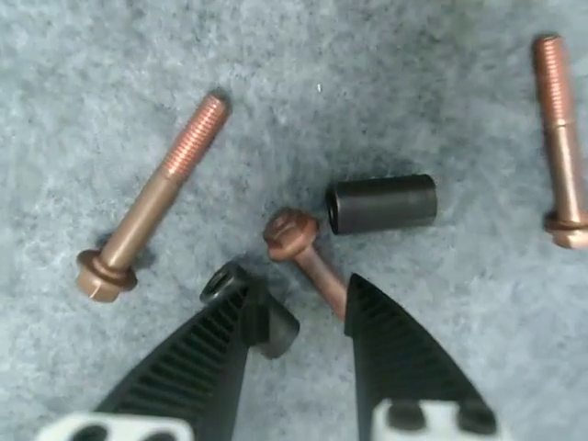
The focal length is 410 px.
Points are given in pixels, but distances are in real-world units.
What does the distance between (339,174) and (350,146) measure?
0.034 ft

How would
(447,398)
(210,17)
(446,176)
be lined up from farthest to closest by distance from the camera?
(446,176)
(210,17)
(447,398)

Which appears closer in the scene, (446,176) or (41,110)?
(41,110)

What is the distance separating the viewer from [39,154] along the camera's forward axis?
0.436ft

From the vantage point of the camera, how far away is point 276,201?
14.7 cm

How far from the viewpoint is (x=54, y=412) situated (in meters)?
0.160

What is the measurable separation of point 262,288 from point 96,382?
8.6 centimetres

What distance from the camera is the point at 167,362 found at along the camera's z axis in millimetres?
93

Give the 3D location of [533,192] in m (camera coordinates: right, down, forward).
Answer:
(0.092, -0.011, 0.159)

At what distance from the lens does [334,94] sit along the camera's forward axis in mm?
139

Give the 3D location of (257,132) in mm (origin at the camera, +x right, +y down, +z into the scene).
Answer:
(-12, -30, 140)

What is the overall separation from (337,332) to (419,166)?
72 millimetres

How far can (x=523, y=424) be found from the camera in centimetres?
19.3

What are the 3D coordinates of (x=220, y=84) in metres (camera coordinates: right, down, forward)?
(-0.023, -0.044, 0.134)

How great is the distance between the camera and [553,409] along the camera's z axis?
0.633 ft

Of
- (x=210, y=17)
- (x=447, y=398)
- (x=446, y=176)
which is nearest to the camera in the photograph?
(x=447, y=398)

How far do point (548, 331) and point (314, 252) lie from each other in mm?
116

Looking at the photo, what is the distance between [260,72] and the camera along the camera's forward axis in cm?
13.4

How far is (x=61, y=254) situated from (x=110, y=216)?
0.022 meters

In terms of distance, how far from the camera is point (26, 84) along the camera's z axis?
12.6cm

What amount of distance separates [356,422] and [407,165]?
0.112 meters

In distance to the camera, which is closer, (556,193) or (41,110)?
(41,110)
